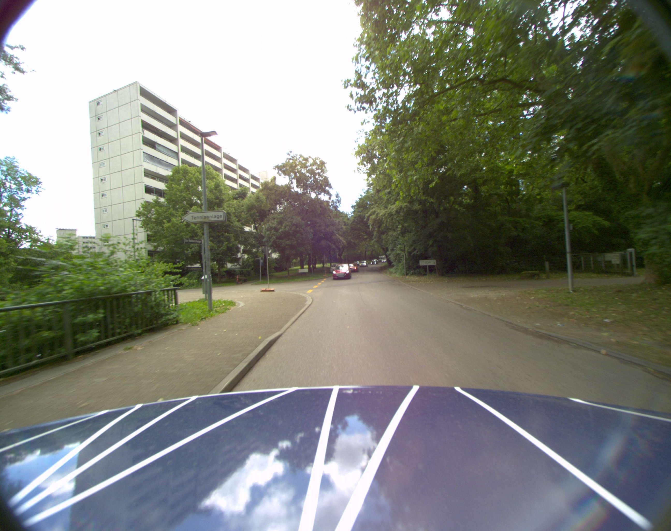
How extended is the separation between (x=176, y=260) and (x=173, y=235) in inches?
187

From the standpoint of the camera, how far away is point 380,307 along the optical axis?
8.74 meters

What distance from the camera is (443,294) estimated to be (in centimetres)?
1113

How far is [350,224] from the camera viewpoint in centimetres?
4583

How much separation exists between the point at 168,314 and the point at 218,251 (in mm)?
21986

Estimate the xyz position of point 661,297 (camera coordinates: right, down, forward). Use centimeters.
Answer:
(949, 85, 688)

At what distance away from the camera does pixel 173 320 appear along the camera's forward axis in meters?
5.97

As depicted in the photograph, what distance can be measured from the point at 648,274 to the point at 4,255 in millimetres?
48751

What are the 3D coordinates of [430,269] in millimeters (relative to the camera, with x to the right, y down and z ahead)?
(9092, 153, 22905)

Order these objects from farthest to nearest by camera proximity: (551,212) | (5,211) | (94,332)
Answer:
(5,211)
(551,212)
(94,332)

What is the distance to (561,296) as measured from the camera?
826 centimetres

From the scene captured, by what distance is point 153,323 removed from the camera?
566 centimetres

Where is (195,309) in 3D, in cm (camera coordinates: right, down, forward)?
(-511, 149, 851)

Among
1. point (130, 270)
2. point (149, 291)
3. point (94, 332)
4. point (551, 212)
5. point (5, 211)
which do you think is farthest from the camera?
point (5, 211)

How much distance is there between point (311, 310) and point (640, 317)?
28.4ft

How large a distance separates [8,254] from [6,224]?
3.80 meters

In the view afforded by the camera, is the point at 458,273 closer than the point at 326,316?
No

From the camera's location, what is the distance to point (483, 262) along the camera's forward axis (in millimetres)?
19488

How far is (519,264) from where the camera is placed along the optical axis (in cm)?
1823

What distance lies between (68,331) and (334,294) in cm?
1065

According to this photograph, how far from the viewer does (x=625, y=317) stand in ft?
18.2

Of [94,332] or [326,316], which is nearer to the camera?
[94,332]

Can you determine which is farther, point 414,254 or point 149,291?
point 414,254
